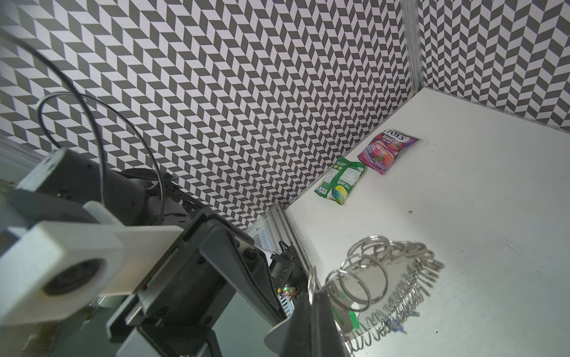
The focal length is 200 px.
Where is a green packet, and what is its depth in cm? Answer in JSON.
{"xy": [343, 175], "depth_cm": 69.7}
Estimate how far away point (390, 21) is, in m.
0.592
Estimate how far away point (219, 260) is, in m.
0.137
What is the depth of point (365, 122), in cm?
76.1
